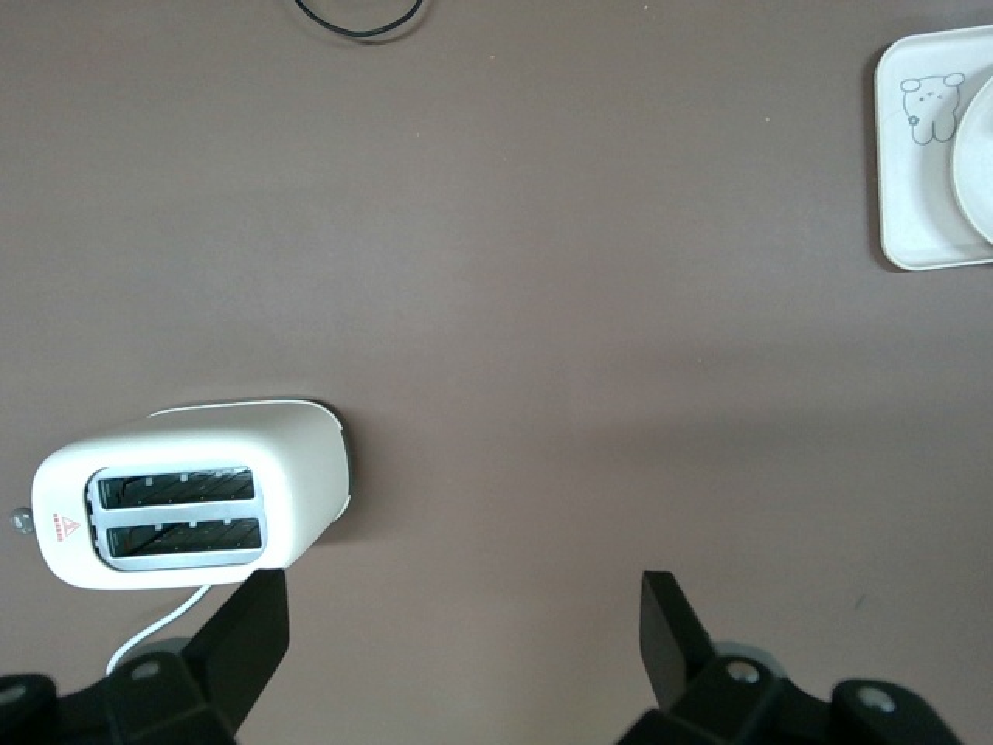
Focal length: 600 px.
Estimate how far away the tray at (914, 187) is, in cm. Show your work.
True size ~ 22.1 cm
Edge pixels: (934, 33), (934, 267)
Size in the image = 267 - 33 = 234 px
Distance = focal length * true size / size in the image = 600 * 22.1 / 234 = 56.7 cm
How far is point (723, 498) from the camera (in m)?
0.628
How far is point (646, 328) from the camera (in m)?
0.611
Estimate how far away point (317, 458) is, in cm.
54.1
